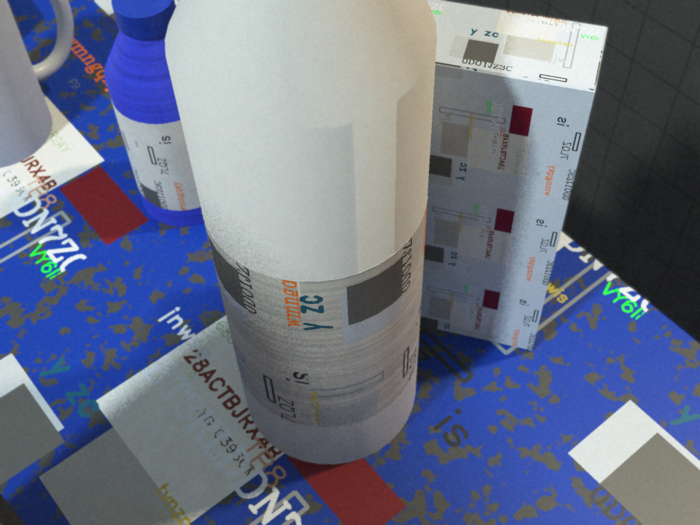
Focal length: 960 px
1. Along the viewing direction, how far away is pixel <399, 340>? (in centimeters) A rough figure will do.
approximately 41 centimetres
2. Could you estimate how much farther pixel <642, 353> is from the camera than pixel <251, 153>? (in centimeters) A rough figure will do.
approximately 21 centimetres
3. Distance from camera to the box at <502, 164>: does it exceed 80 centimetres?
no
4. Can you tell me whether pixel <279, 417> or pixel <76, 18> is closer to the camera?
pixel <279, 417>
5. Estimate, in the real 3D scene, the distance from the box at <502, 164> to pixel <6, 440>. (in centimeters) A rough figure will do.
approximately 28 centimetres
6. What depth does the camera see pixel <361, 313> at? (in centimeters) A rough figure will do.
approximately 37 centimetres
7. Please tell me the depth of pixel <6, 440> as seen from the camera. (in centimeters) A rough figure will do.
approximately 48 centimetres
